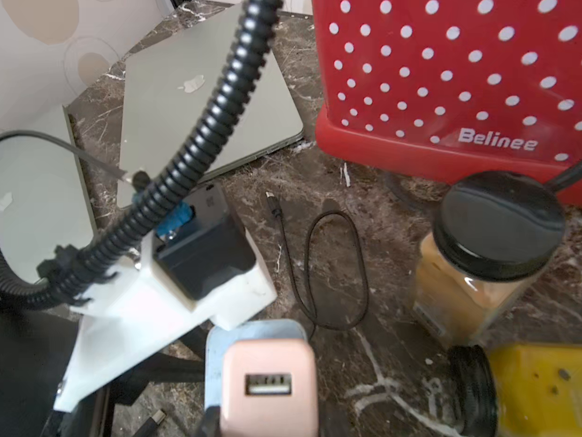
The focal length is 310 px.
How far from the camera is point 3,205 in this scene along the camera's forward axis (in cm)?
37.7

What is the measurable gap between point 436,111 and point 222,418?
21.1 cm

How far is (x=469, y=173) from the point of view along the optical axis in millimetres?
238

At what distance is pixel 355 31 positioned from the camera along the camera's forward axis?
202mm

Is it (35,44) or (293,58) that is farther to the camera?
(35,44)

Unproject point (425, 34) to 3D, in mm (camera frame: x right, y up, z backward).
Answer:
(73, 93, -184)

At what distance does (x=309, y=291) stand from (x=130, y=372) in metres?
0.138

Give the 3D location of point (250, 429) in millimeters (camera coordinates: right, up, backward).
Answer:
(-10, -49, -75)

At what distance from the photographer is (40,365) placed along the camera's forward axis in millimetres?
114

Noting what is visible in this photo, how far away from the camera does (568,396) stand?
14.4 cm

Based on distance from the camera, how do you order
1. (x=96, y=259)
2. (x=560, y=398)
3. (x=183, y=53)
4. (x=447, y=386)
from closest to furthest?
(x=96, y=259) → (x=560, y=398) → (x=447, y=386) → (x=183, y=53)

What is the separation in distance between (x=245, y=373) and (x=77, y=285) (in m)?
0.072

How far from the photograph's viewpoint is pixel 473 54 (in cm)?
18.2

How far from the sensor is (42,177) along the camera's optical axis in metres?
0.389

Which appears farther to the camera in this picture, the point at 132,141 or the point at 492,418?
the point at 132,141

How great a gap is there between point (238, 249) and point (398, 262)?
0.162m

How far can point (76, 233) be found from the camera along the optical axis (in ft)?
1.048

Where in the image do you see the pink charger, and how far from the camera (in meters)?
(269, 429), 0.075 meters
